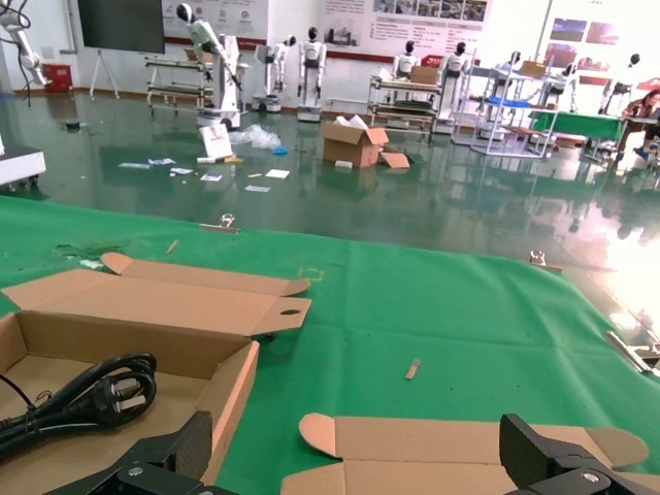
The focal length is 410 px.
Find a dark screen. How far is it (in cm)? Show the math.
Position in the image: (119, 23)
Edge pixels: (81, 27), (163, 27)
Apparent span = 163 - 81 = 82 px
Actual span ≈ 109.5 cm
Depth = focal length * actual span / apparent span = 410 * 109.5 / 82 = 547.5 cm
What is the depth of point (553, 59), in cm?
506.3
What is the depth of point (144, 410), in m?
0.347
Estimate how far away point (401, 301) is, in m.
0.578
